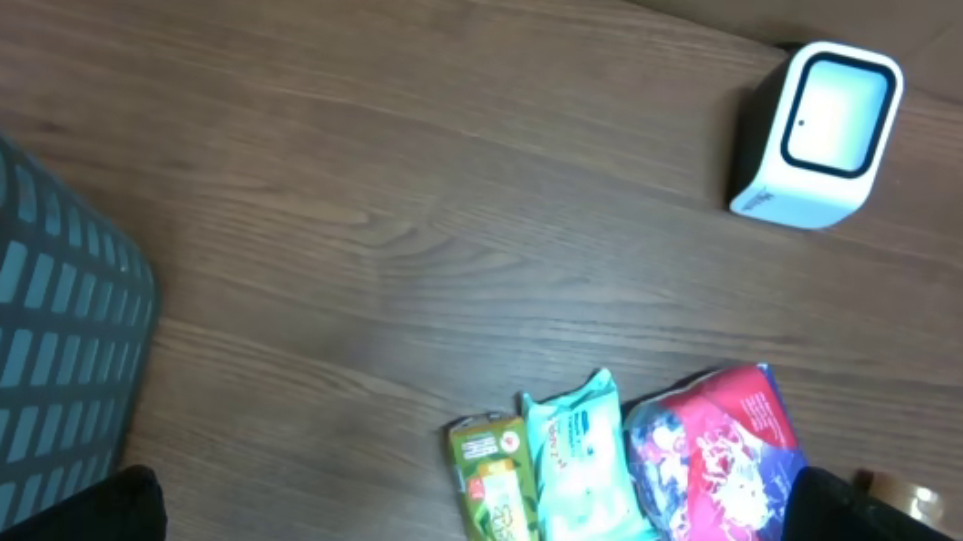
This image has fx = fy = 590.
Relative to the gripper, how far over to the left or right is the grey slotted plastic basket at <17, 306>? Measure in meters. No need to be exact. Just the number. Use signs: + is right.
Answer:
-0.19
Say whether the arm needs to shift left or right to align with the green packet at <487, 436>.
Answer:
right
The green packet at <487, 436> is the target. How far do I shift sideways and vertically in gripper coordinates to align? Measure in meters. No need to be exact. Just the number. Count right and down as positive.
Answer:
(0.02, 0.21)
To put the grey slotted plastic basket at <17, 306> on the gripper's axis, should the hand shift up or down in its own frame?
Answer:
down
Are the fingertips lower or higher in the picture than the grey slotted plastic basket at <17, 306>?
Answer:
lower
